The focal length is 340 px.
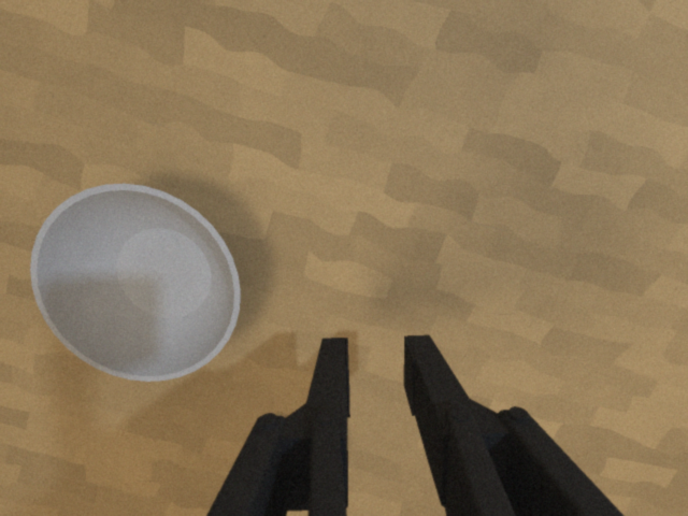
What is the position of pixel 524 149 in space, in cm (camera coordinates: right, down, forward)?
(9.6, -5.8, 18.0)

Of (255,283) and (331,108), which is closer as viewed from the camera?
(331,108)

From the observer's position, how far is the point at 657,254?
19.3 cm

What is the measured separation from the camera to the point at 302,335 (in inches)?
8.02

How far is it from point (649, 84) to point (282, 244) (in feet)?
0.687

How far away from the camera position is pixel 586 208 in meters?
0.187

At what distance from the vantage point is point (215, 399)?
0.213m

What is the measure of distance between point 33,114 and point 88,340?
12.1 cm

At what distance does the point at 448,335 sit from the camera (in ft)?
0.670

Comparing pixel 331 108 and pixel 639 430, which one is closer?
pixel 331 108

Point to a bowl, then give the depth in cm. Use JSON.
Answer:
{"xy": [134, 282], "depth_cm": 19.1}

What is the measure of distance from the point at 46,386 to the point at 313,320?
0.173 meters

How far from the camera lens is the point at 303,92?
6.80 inches

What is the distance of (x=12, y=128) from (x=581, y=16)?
295mm

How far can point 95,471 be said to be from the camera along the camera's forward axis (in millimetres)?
225

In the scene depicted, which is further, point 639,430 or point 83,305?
point 639,430

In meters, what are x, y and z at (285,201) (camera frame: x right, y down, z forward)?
(-0.032, -0.031, 0.185)

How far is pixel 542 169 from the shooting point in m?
0.182
